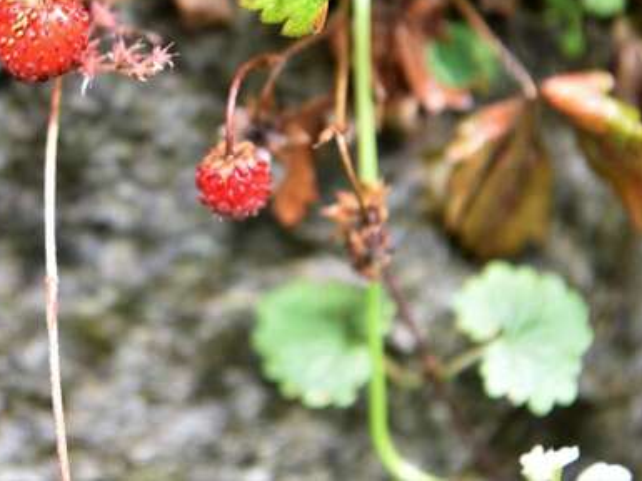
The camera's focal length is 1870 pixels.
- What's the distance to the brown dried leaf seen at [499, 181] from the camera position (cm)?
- Roughly 28.6 centimetres from the viewpoint.
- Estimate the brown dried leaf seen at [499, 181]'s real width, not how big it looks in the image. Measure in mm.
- My estimate is 16 millimetres.
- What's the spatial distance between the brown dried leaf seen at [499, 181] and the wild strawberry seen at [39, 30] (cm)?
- About 9.8 centimetres.
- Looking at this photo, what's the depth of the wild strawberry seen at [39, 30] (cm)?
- I'd estimate 21.8 centimetres.
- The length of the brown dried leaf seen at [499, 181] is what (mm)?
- 24 millimetres end to end.
